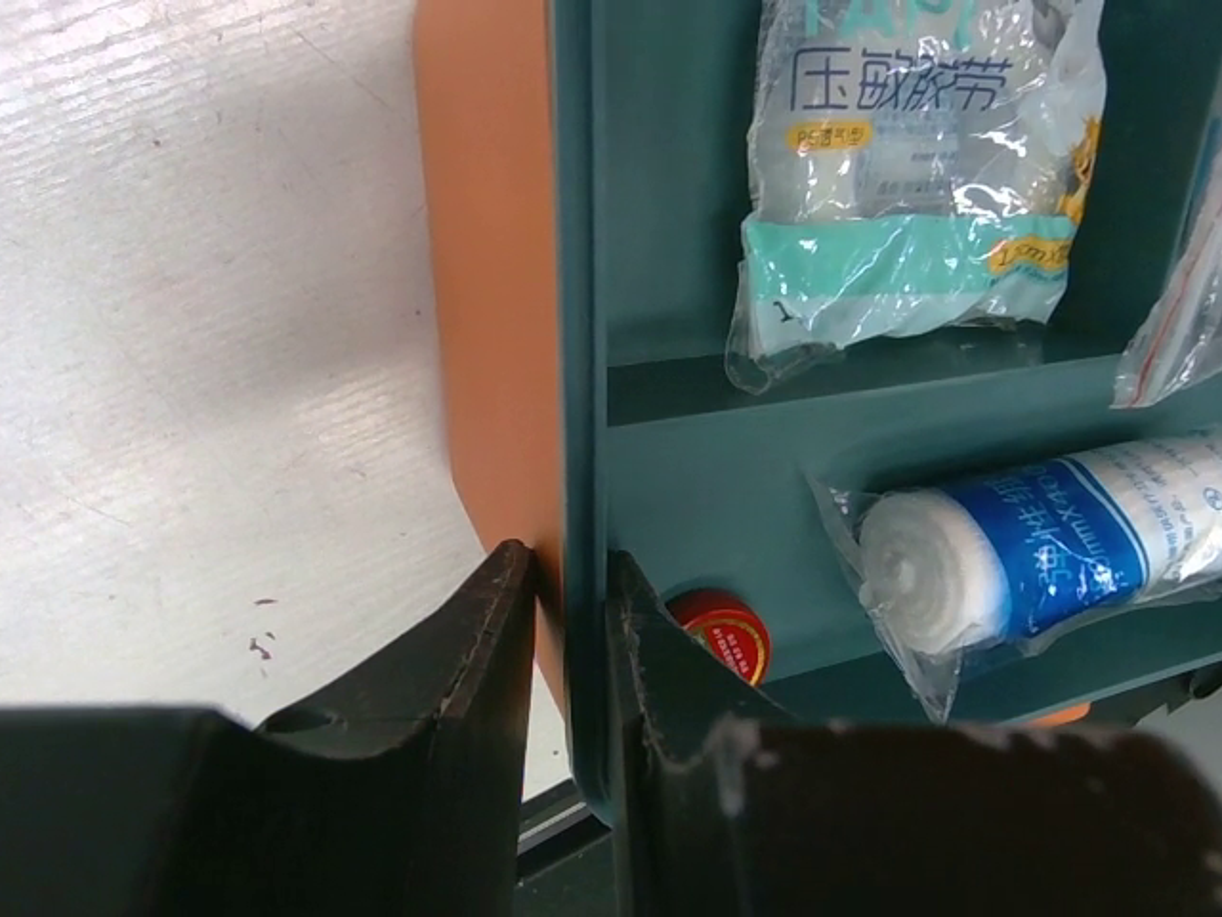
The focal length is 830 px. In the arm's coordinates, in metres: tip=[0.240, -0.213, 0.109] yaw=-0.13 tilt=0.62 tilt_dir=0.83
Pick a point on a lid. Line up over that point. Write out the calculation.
Lid: at (711, 612)
Where the gripper would land: (471, 433)
Offset right in the image ≈ 0.028 m
Offset up in the image ≈ -0.014 m
Image right, in the arm's axes = (cos(yaw), sin(yaw)) = (cos(-0.13), sin(-0.13)) = (0.992, -0.130)
Image up, in the arm's axes = (-sin(yaw), cos(yaw)) = (0.130, 0.992)
Move = offset right × image right + offset up × image up = 0.028 × (0.992, -0.130) + (-0.014) × (0.130, 0.992) = (0.026, -0.018) m
Goal = tip + move = (0.240, -0.213) + (0.026, -0.018) = (0.266, -0.231) m
Distance to move = √(0.026² + (-0.018)²) = 0.032 m
Lined up already (within 0.02 m)? 0.032 ≥ 0.02, so no
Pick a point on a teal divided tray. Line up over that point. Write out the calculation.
Teal divided tray: at (694, 457)
Where the gripper would land: (471, 433)
Offset right in the image ≈ 0.025 m
Offset up in the image ≈ 0.016 m (measured in the arm's xy plane; from this camera angle, the point appears below the landing spot)
Image right, in the arm's axes = (cos(yaw), sin(yaw)) = (cos(-0.13), sin(-0.13)) = (0.992, -0.130)
Image up, in the arm's axes = (-sin(yaw), cos(yaw)) = (0.130, 0.992)
Move = offset right × image right + offset up × image up = 0.025 × (0.992, -0.130) + 0.016 × (0.130, 0.992) = (0.027, 0.013) m
Goal = tip + move = (0.240, -0.213) + (0.027, 0.013) = (0.267, -0.200) m
Distance to move = √(0.027² + 0.013²) = 0.030 m
Lined up already (within 0.02 m)? 0.030 ≥ 0.02, so no
